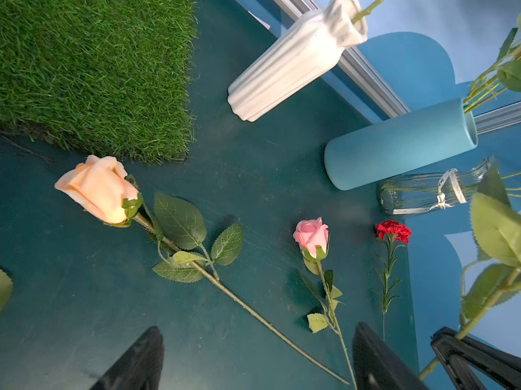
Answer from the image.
<question>Not the length, the width: how wide is the blue vase?</question>
<answer>0.082 m</answer>
<question>Please identify which of the blue vase and the red carnation at (x=391, y=227) is nearest the camera.</question>
<answer>the blue vase</answer>
